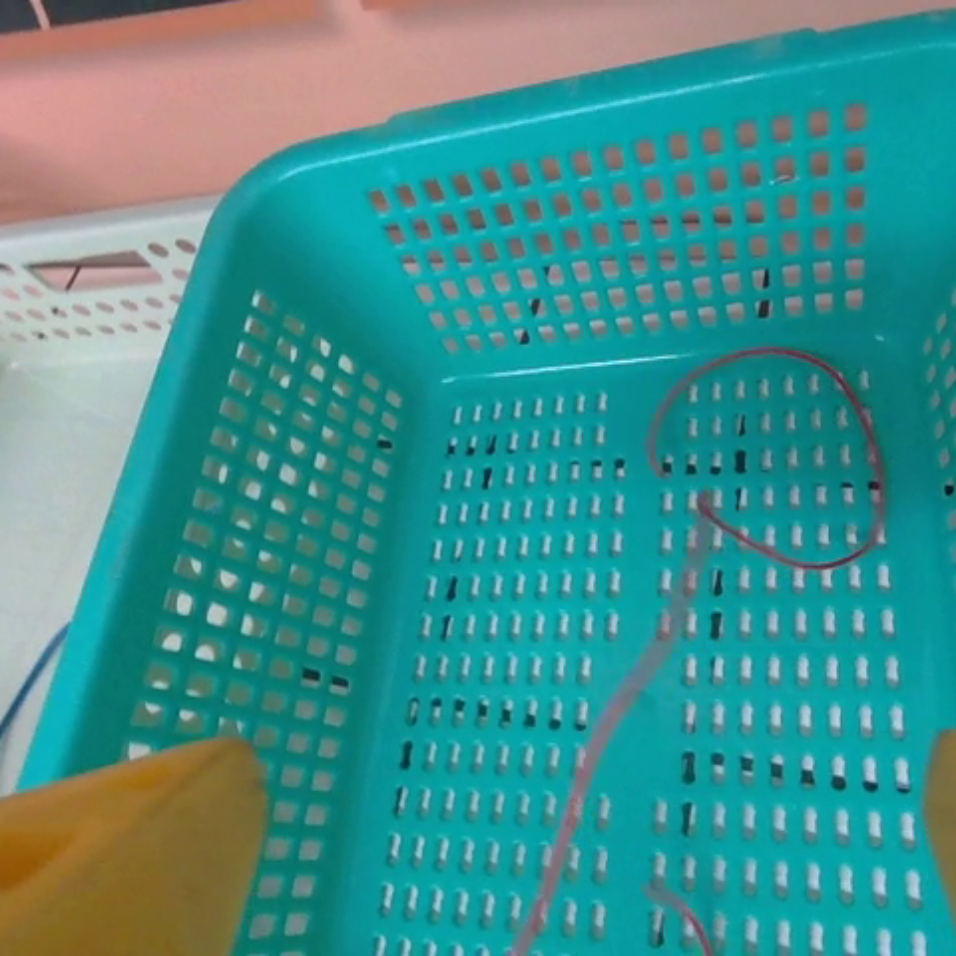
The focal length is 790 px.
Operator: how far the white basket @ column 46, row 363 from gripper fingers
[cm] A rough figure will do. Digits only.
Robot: 44
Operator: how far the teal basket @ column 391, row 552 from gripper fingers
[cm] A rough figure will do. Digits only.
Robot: 22
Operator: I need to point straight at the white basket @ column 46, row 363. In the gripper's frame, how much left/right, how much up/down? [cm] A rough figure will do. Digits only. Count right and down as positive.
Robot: -29, 6
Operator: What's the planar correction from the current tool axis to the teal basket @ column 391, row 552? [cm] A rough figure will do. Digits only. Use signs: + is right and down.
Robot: -7, 9
